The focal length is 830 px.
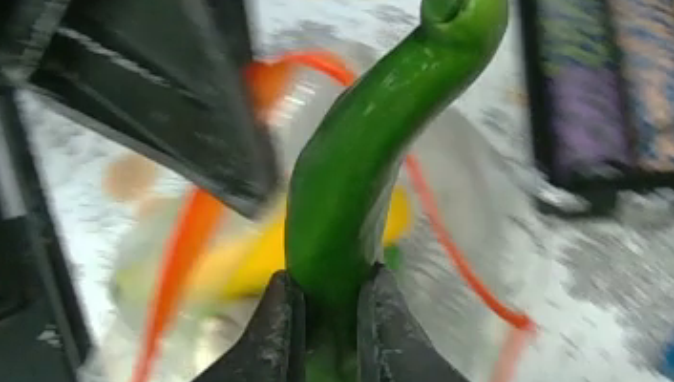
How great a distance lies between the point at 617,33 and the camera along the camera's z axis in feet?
1.62

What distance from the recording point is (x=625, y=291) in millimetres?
443

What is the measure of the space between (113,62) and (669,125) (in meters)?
0.32

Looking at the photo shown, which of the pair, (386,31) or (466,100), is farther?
(386,31)

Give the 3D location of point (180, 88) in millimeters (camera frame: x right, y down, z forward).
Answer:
(-45, -29, 236)

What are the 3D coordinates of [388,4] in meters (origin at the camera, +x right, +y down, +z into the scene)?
(0.037, -0.134, 0.594)

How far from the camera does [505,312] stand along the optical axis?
445 mm

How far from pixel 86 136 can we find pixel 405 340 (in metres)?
0.51

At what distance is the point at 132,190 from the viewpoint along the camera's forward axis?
54.1 centimetres

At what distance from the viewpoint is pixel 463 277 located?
0.46 m

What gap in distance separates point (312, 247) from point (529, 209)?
0.37 meters

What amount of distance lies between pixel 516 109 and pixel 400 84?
424mm

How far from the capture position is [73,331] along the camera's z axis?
488 millimetres

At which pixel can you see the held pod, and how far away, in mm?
(380, 121), 115 mm

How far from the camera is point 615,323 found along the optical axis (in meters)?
0.43

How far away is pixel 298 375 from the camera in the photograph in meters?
0.09

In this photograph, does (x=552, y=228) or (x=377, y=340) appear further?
(x=552, y=228)

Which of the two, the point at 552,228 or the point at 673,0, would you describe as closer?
the point at 552,228
